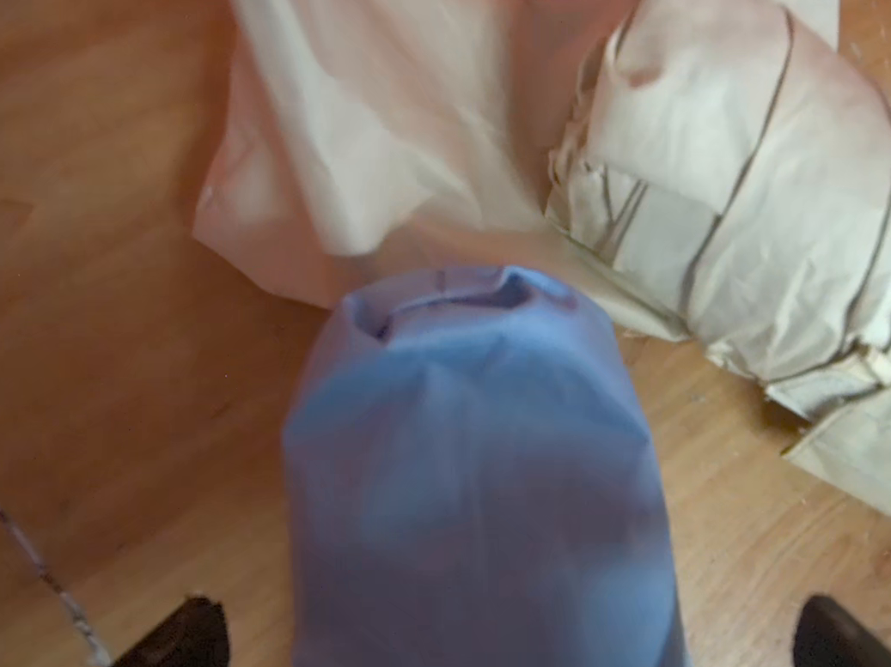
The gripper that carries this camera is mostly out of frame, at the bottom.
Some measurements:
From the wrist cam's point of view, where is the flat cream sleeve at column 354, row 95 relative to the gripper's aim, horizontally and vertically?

Move 2.4 cm left and 7.4 cm up.

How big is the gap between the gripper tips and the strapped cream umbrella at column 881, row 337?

Around 8.7 cm, I'd say.

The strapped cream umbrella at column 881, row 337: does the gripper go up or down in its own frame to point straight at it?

It's up in the gripper's frame.

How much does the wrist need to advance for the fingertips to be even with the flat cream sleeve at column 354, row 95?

The flat cream sleeve at column 354, row 95 is 3.3 cm ahead.

